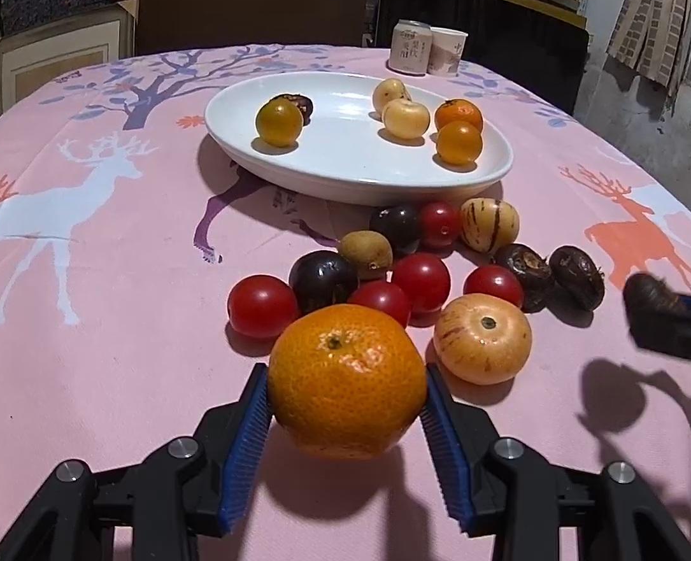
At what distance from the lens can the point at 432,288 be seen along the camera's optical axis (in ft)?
0.593

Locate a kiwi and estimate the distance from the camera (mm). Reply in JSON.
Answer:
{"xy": [365, 253], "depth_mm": 194}

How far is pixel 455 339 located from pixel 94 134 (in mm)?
372

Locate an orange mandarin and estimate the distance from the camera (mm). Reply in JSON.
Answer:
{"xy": [346, 379], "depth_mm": 97}

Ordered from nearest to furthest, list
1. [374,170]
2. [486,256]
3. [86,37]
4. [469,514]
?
1. [469,514]
2. [486,256]
3. [374,170]
4. [86,37]

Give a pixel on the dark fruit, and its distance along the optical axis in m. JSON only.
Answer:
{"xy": [644, 293], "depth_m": 0.134}

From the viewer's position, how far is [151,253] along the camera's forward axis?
8.09 inches

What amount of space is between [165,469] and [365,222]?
20.3 cm

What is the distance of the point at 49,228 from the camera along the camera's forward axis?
0.674 feet

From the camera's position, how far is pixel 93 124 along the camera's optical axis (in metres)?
0.329

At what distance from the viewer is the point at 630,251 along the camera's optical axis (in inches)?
10.61

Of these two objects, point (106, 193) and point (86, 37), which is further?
point (86, 37)

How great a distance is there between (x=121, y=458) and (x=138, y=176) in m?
0.219

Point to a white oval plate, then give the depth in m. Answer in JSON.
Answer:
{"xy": [343, 156], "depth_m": 0.299}

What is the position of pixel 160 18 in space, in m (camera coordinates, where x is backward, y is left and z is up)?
(-1.033, 0.648, 0.919)

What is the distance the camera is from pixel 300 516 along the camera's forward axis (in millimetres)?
118

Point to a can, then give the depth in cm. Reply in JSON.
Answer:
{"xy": [410, 46], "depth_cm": 54.2}

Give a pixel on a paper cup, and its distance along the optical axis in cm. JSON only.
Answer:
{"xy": [446, 48], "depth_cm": 56.1}

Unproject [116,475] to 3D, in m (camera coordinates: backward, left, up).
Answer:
(-0.070, 0.052, -0.044)

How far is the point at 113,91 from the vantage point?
41.2cm

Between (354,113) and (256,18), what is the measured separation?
111.9 cm

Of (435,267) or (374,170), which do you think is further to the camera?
(374,170)

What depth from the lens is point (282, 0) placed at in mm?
1114
